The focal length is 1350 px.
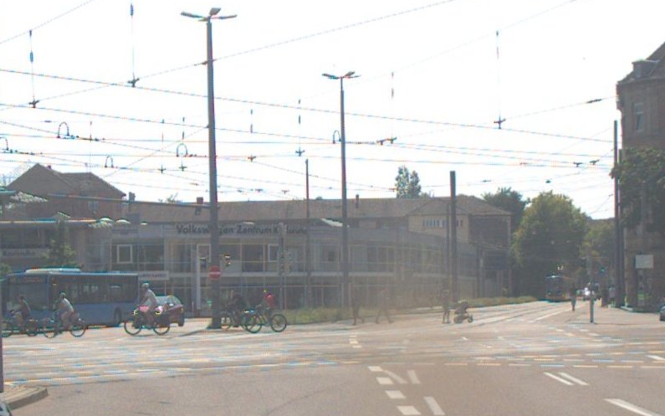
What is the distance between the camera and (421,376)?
25.9 m

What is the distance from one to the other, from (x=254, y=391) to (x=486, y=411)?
195 inches

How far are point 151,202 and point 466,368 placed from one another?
36904mm

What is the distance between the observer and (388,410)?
19.1 meters

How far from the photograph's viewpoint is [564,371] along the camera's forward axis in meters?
27.6

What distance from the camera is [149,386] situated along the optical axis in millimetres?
23408

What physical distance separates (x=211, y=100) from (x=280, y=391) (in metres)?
40.7

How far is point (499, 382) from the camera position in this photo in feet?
80.9

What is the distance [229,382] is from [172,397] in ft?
10.4

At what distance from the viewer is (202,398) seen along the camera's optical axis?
20850 millimetres

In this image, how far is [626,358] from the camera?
31377 millimetres

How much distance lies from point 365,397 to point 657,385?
592cm

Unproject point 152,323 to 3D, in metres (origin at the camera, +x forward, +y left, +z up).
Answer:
(54.23, 7.28, -4.45)

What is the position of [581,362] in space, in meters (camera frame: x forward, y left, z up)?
(30.18, -5.52, -3.27)

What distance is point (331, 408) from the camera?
1941 centimetres

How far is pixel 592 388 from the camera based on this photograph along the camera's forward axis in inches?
926

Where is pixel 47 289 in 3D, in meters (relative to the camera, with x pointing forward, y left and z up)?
(66.42, 14.17, -3.81)

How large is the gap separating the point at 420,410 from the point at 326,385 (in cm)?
478
